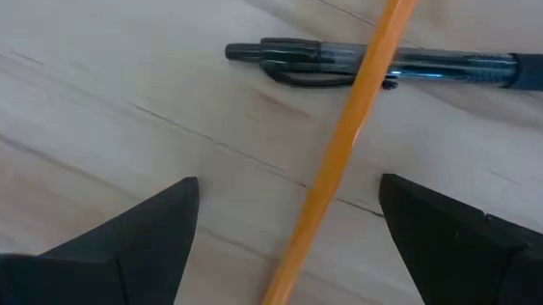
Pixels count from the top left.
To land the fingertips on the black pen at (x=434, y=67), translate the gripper 4 cm to the right, 4 cm up and 0 cm forward.
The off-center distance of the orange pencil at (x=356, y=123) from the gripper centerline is 2 cm to the right.
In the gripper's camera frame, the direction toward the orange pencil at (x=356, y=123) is up.
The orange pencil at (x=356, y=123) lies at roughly 10 cm from the camera.
